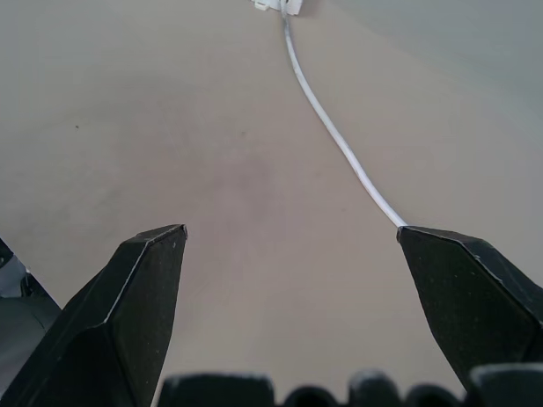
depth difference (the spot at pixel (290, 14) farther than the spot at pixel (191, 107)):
8 centimeters
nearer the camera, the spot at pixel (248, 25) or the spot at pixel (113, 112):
The spot at pixel (113, 112)
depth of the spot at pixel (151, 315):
7 centimeters
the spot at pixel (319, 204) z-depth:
27 centimeters
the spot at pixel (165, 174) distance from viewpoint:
26 centimeters
